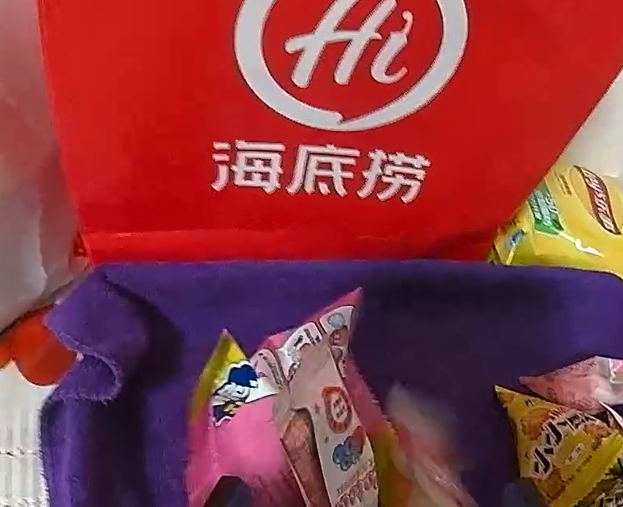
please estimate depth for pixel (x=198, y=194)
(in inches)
8.6 in
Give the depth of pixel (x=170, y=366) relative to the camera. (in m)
0.229 m
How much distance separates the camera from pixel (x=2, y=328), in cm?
23.0 cm
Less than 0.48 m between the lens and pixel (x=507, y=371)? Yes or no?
Yes
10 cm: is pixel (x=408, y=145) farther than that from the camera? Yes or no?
Yes
